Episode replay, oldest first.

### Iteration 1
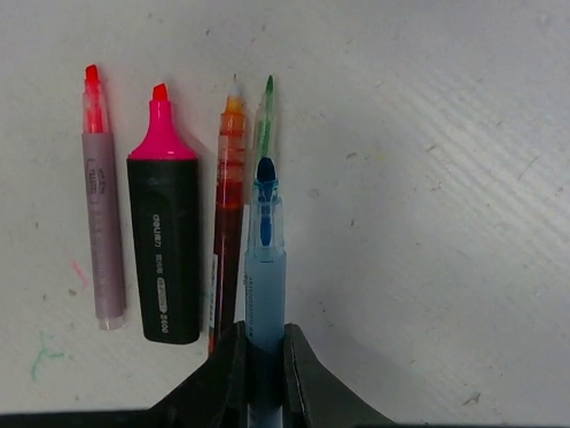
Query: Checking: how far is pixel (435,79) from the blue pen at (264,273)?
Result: That's roughly 3.4 inches.
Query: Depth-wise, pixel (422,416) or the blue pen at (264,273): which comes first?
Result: The blue pen at (264,273) is the nearer one.
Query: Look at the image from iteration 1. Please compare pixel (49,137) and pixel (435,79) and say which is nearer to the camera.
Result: That would be pixel (435,79).

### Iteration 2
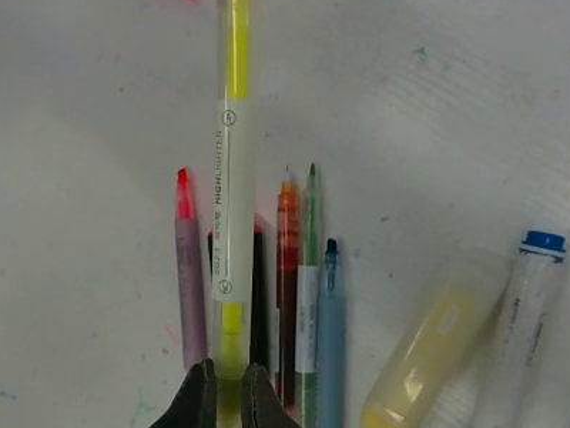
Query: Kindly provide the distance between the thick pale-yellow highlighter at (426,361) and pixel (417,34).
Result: Estimated: 5.3 inches.

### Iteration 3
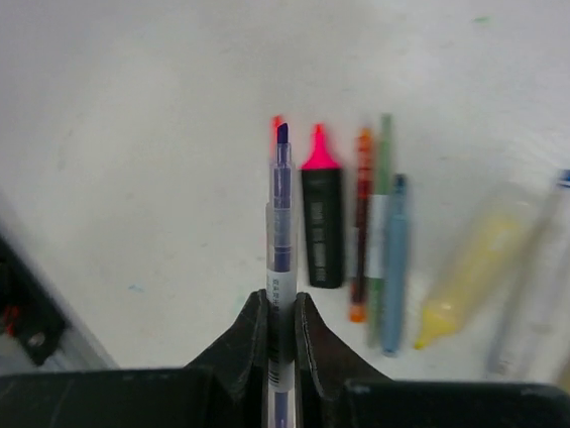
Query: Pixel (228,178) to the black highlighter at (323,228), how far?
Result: 3.3 inches
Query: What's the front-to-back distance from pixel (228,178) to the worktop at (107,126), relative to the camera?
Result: 2.2 inches behind.
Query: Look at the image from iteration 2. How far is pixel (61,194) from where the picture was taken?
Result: Roughly 12.7 inches from the viewpoint.
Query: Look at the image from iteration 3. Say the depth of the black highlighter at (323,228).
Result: It's 9.3 inches away.
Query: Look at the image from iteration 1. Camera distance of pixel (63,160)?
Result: Depth: 7.3 inches.
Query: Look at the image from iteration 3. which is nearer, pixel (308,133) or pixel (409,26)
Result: Pretty sure it's pixel (409,26).
